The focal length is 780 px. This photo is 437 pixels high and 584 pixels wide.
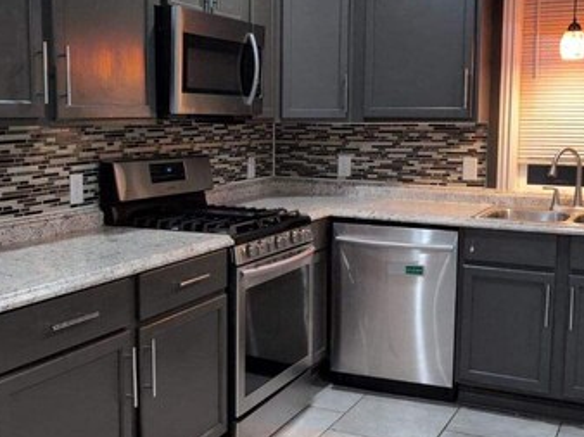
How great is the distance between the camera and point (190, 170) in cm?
360

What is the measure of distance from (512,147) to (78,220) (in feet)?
7.52

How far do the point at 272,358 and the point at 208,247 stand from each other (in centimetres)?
73

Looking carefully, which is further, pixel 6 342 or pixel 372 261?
pixel 372 261

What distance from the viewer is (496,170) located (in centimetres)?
413

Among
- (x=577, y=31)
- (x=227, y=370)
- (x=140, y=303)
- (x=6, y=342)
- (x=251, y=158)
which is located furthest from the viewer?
(x=251, y=158)

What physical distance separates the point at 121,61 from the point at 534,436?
2.31 meters

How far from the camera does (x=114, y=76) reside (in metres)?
2.69

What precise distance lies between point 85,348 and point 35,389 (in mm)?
203

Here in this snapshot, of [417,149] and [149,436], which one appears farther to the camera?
[417,149]

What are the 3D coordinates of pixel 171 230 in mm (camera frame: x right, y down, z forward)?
(-468, 46, 3012)

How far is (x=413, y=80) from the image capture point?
3927mm

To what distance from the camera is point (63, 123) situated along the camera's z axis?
2.51 m

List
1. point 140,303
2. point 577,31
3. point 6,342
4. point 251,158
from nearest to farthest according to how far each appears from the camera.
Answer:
point 6,342 → point 140,303 → point 577,31 → point 251,158

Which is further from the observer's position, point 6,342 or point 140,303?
point 140,303

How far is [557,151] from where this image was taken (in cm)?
402

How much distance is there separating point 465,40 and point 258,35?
3.37 feet

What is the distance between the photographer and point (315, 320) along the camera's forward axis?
12.2 feet

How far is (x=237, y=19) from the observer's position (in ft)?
11.1

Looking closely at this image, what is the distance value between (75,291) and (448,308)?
6.60 feet

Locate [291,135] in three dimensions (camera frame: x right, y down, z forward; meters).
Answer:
(-0.01, -0.49, 4.56)

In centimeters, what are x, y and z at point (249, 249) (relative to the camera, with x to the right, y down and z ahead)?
(-16, 12, 301)

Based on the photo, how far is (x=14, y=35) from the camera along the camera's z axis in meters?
2.27
